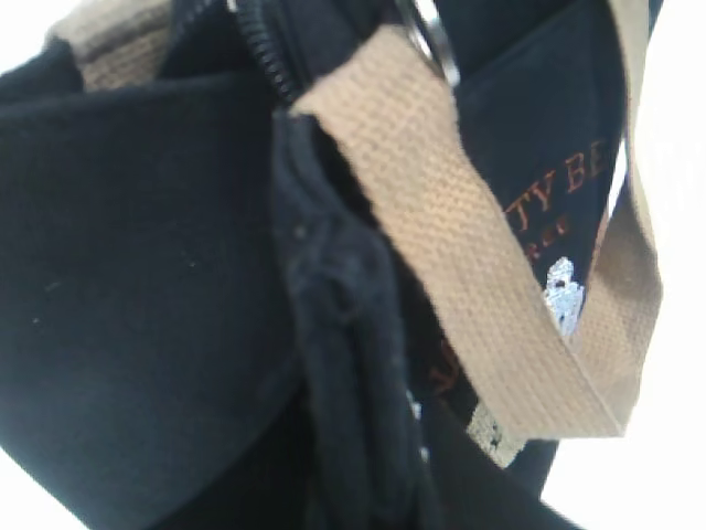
Q1. I need the actual distance from the spot at (472,467) to the spot at (310,487), not the on-screen one. Report lengths in inches.
A1. 0.9

Q2. Find the distance between the spot at (472,467) and the camera. Report lengths in inches.
A2. 3.0

Q3. From the camera, how far is the spot at (423,403), in inches?
A3. 3.7

Q4. How far away does the spot at (256,464) sit from the point where this was shot, in inches?
A4. 3.0

Q5. What's the distance to the spot at (488,484) from the camera position, in inches?
A5. 2.8

Q6. What is the true 3D distance from the spot at (432,451) to the spot at (256,464), in inches?
A6. 1.0

Q7. How much distance separates the camera from the spot at (296,468), in inches?
A7. 2.9

